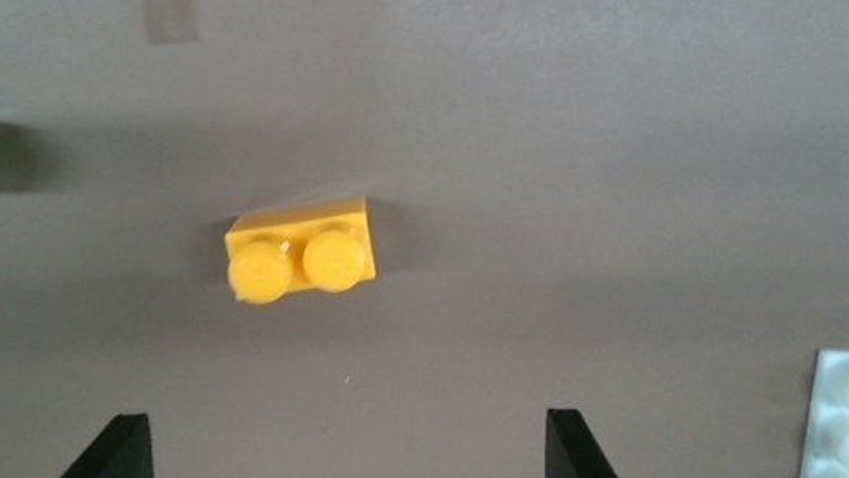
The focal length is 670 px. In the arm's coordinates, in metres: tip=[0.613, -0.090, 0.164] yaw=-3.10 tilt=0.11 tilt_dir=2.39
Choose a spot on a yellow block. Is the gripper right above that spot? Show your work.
Yellow block: pixel (313, 246)
Going straight down, the gripper lands at: (347, 273)
Gap right in the image ≈ -0.015 m
Gap up in the image ≈ 0.012 m
Image right, in the arm's axes = (cos(yaw), sin(yaw)) = (cos(-3.10), sin(-3.10)) = (-0.999, -0.042)
Image up, in the arm's axes = (-sin(yaw), cos(yaw)) = (0.042, -0.999)
Move = gap right × image right + gap up × image up = -0.015 × (-0.999, -0.042) + 0.012 × (0.042, -0.999) = (0.015, -0.011) m
Target = tip + move = (0.613, -0.090) + (0.015, -0.011) = (0.628, -0.101) m
Distance to move = √(0.015² + (-0.011)²) = 0.019 m
Lined up (within 0.02 m)? 0.019 < 0.02, so yes
